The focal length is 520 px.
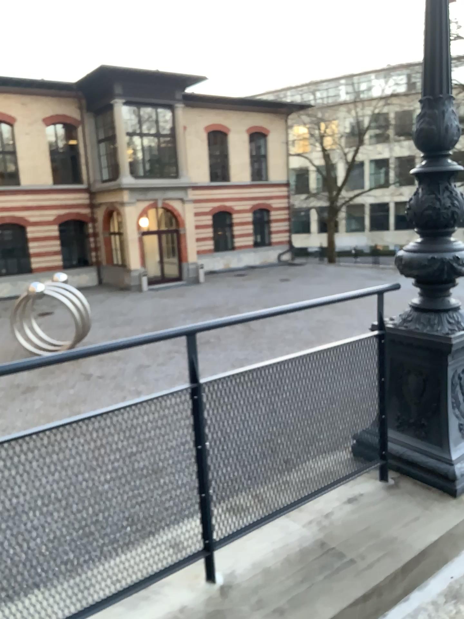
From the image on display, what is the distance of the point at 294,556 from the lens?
2.12m

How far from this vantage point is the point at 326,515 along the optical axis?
238 cm

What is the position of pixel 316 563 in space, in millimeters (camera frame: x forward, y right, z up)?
(2072, 341, -1037)

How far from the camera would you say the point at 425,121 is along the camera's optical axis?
8.15ft

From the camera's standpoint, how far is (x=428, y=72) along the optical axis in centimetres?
245

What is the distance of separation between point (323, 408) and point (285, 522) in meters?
0.53

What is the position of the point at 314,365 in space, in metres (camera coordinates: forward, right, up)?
(2.27, 0.36, -0.27)

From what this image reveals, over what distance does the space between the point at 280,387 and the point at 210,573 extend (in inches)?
29.8

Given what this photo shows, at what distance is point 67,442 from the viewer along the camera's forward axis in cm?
162

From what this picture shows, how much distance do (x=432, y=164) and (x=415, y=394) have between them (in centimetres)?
114

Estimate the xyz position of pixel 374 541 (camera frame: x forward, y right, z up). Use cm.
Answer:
(219, 60, -101)

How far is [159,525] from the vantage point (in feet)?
6.13

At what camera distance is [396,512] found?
238 centimetres

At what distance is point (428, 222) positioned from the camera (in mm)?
2555

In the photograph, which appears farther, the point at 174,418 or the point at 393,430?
the point at 393,430

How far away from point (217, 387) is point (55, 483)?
2.13 ft

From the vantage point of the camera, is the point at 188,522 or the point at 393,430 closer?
the point at 188,522

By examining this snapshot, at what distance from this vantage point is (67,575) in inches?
66.3

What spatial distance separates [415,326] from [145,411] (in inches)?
58.7

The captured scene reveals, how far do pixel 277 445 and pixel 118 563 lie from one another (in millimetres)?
764
